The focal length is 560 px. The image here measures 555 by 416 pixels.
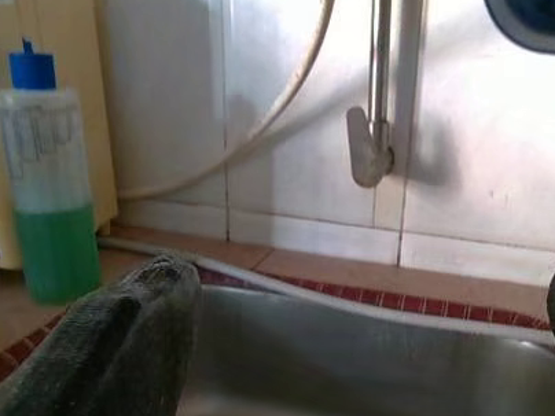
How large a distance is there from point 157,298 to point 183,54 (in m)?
0.525

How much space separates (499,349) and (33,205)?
1.265ft

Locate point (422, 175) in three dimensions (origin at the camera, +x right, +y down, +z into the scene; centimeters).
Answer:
(13.8, -3.1, 52.0)

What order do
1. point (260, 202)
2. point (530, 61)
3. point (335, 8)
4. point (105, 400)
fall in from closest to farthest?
point (105, 400)
point (530, 61)
point (335, 8)
point (260, 202)

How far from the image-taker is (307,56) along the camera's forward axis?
1.519 feet

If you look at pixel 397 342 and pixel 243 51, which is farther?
pixel 243 51

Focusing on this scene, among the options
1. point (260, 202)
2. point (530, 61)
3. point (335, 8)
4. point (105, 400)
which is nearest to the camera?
point (105, 400)

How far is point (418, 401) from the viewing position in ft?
1.599

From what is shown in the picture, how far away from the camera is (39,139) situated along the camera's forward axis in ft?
1.403

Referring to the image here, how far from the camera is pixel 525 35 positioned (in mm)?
442

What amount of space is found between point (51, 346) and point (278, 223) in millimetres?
520

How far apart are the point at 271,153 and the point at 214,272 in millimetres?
132

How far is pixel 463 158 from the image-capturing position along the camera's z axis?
1.647 feet

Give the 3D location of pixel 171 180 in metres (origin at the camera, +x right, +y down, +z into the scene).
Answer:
(-0.114, -0.029, 0.618)

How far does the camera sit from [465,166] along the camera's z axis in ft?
1.651

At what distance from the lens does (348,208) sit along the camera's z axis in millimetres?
556

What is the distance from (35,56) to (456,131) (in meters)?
0.348

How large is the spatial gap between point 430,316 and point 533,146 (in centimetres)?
17.8

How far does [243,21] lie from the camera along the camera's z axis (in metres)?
0.543

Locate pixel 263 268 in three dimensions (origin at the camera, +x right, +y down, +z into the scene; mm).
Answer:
(-13, 59, 547)

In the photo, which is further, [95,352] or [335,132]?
[335,132]

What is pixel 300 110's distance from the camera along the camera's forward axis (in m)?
0.545

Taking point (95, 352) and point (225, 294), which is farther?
point (225, 294)
